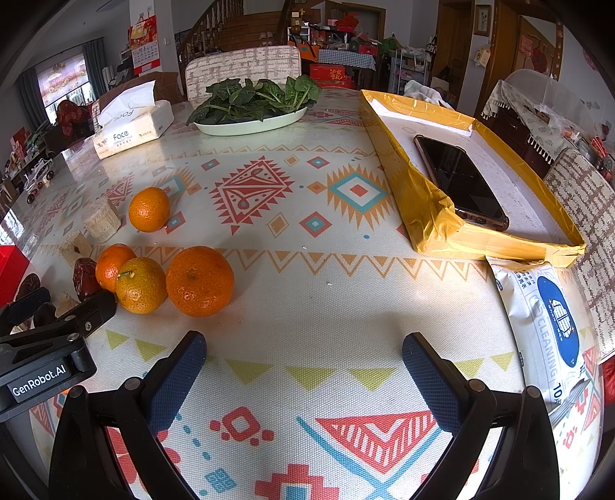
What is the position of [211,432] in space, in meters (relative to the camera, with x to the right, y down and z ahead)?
(-0.044, 0.080, 0.087)

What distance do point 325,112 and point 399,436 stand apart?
1.328ft

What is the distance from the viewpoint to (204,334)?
117mm

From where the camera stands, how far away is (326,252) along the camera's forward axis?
0.151 metres

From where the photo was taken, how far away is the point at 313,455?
8.2 centimetres

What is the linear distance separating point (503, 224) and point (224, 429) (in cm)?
25.5

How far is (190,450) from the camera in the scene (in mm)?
79

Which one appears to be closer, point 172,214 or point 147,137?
point 172,214

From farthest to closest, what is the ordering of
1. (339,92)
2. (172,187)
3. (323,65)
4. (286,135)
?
(323,65) > (339,92) > (286,135) > (172,187)

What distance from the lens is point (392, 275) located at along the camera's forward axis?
0.459 feet

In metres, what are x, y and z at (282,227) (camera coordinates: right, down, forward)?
(-0.015, -0.027, 0.164)

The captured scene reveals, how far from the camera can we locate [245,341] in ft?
0.381

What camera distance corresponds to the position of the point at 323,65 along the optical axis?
4.703ft

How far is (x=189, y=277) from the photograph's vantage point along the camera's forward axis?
103 millimetres

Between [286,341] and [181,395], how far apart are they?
59 millimetres

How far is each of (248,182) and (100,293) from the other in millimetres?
151

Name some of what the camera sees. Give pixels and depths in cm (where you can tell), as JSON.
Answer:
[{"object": "yellow box", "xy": [427, 219], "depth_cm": 12.9}, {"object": "phone", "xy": [459, 181], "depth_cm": 18.8}, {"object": "wipes pack", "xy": [546, 327]}]

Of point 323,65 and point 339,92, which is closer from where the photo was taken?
point 339,92
